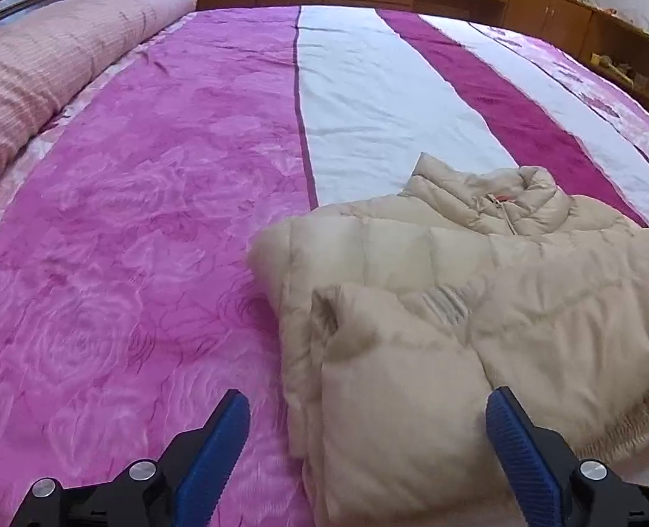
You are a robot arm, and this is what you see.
Prompt: The spot at pixel (506, 441) or the folded jacket at (497, 321), farther from camera?
Response: the folded jacket at (497, 321)

Prompt: which is nearer, the bedspread at (138, 242) or the spot at pixel (531, 380)
Response: the spot at pixel (531, 380)

Prompt: What's the 3D distance the folded jacket at (497, 321) to the bedspread at (138, 242)?
Response: 31.4cm

Prompt: Tell me how far into the scene the spot at pixel (646, 414) sits, measured from the camera.
Response: 10.7cm

Prompt: Could you estimate how far the spot at pixel (409, 154) is from the camera?
Response: 44.4cm

Prompt: What is the Euclidean distance between the spot at pixel (455, 59) and the spot at pixel (185, 124)?
Response: 65.3cm

Prompt: Is it the case that the spot at pixel (190, 278) is closer to the camera than the spot at pixel (185, 124)?
Response: yes

Prompt: Tell me the distance from the viewpoint to the spot at pixel (455, 59).
Response: 77.5cm

